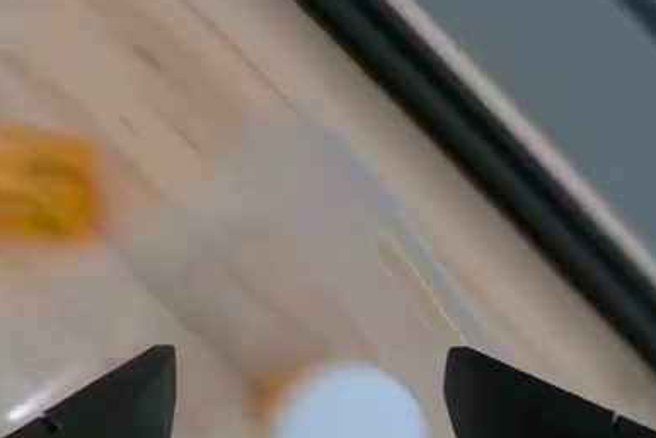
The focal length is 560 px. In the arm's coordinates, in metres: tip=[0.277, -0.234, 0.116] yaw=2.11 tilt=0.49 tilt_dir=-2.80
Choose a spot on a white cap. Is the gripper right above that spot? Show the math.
White cap: pixel (350, 430)
Spot straight below the gripper: (260, 352)
Offset right in the image ≈ 0.018 m
Offset up in the image ≈ -0.020 m
Image right, in the arm's axes = (cos(yaw), sin(yaw)) = (cos(2.11), sin(2.11)) = (-0.513, 0.858)
Image up, in the arm's axes = (-sin(yaw), cos(yaw)) = (-0.858, -0.513)
Move = offset right × image right + offset up × image up = 0.018 × (-0.513, 0.858) + (-0.020) × (-0.858, -0.513) = (0.008, 0.026) m
New position = tip + move = (0.277, -0.234) + (0.008, 0.026) = (0.285, -0.208) m
Length of the move = √(0.008² + 0.026²) = 0.027 m
Lined up (within 0.02 m)? 0.027 ≥ 0.02, so no
